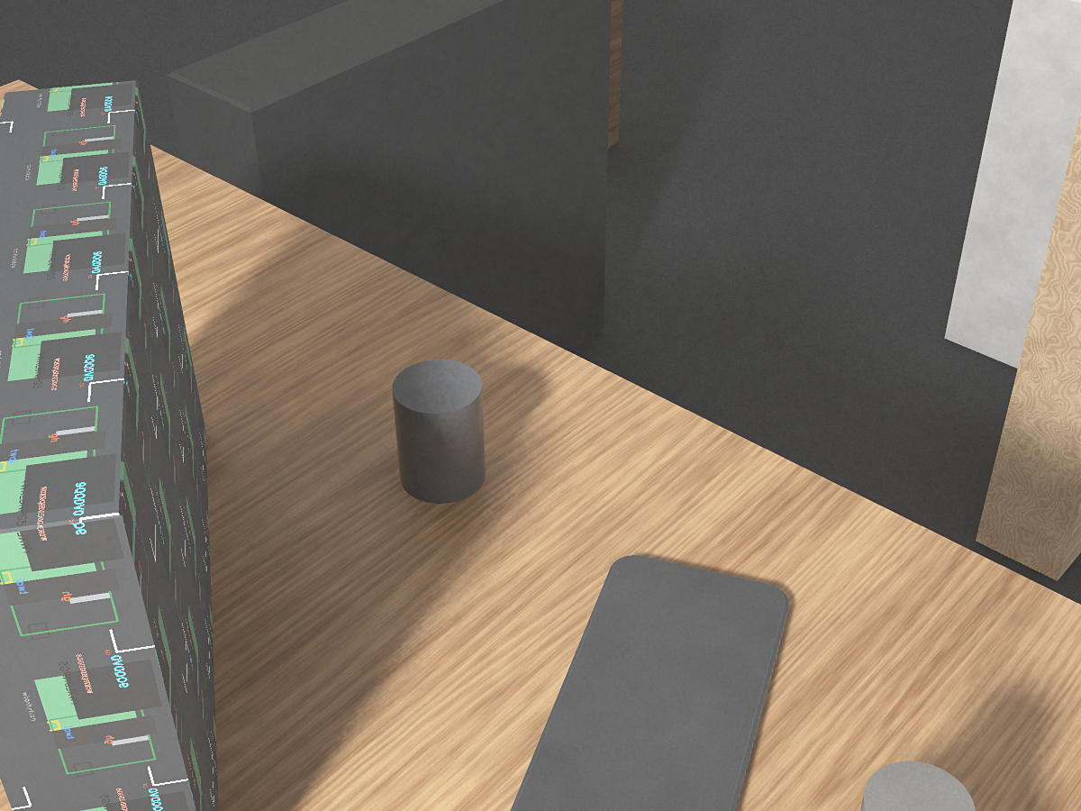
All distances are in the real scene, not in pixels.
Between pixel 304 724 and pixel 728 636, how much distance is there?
0.172 metres

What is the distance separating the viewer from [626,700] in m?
0.553

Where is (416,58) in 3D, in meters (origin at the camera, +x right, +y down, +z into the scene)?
(-0.154, -0.432, 1.777)

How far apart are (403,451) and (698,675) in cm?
17.3

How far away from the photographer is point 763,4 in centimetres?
348.3

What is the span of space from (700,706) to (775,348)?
183.7 cm

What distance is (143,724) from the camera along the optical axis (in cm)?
42.5

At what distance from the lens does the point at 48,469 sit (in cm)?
39.1

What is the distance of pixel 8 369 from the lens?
16.83 inches

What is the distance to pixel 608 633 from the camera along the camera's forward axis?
0.581 meters

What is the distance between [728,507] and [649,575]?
65 millimetres

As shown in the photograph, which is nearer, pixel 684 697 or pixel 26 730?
pixel 26 730

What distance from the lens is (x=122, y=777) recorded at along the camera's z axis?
1.434ft

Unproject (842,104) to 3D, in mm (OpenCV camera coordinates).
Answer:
(645, -641, 3047)

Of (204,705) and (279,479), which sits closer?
(204,705)

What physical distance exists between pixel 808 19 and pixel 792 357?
1.390m

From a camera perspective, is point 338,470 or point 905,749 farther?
point 338,470

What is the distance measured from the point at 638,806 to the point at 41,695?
21.5 centimetres

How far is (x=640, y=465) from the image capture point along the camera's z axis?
0.676 m

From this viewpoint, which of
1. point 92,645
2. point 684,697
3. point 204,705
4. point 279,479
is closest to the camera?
point 92,645

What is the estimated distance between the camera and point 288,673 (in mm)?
575

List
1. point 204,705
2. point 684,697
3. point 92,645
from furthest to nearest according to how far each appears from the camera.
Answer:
point 684,697 > point 204,705 > point 92,645

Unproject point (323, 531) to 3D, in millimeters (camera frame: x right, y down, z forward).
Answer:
(-97, 56, 642)
